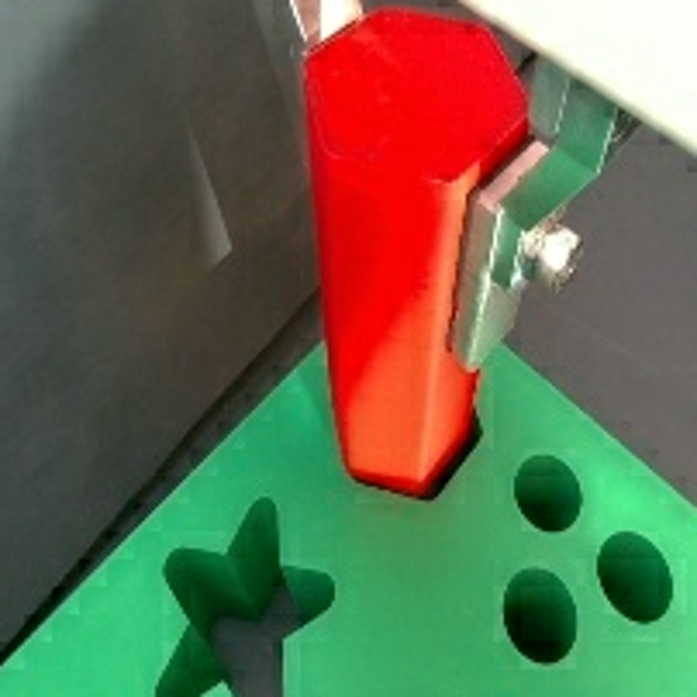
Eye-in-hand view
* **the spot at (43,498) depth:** 8.8 in.
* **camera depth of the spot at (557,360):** 10.4 in.
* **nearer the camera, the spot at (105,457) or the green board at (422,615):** The green board at (422,615).
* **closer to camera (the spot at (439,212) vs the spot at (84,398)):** The spot at (439,212).
